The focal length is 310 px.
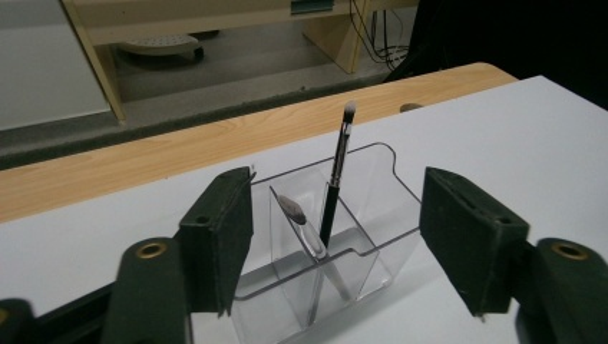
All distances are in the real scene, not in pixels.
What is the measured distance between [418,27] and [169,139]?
1.32m

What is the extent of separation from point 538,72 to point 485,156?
3.381 ft

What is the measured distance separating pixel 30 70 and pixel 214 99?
0.66 metres

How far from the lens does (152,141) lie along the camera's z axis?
1.229 feet

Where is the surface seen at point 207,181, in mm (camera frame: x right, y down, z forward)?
(-97, 9, 311)

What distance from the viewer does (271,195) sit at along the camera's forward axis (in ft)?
0.61

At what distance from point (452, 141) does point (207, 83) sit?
1418 millimetres

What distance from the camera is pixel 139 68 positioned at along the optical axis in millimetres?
1622

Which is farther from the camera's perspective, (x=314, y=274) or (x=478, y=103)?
(x=478, y=103)

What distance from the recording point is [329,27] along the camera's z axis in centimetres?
174.4

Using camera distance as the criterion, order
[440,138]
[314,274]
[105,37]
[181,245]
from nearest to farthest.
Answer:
[181,245] → [314,274] → [440,138] → [105,37]

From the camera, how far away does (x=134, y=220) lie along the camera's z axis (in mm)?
275

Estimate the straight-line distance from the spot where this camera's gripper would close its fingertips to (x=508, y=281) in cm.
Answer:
6.0

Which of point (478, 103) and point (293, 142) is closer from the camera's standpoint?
point (293, 142)

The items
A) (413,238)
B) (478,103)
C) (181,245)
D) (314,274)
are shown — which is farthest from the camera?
(478,103)

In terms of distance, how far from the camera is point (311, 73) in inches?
66.70

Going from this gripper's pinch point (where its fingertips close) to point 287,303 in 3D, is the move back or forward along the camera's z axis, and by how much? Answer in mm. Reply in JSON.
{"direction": "forward", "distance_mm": 50}

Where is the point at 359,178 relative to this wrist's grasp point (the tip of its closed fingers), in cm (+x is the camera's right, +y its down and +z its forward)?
(2.9, -0.3, 10.4)

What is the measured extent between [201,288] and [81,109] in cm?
145.0

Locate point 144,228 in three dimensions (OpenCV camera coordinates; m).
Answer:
(-0.139, 0.049, 0.269)

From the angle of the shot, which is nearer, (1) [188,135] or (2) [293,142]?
(2) [293,142]

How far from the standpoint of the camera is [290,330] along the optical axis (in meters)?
0.21

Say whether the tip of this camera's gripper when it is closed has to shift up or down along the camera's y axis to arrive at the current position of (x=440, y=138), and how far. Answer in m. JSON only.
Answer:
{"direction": "up", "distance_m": 0.049}

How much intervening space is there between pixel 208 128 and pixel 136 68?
151.7 cm

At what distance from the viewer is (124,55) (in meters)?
1.71

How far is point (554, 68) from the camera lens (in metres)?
1.05

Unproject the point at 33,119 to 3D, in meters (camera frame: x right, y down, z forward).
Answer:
(-1.014, -0.196, 1.155)
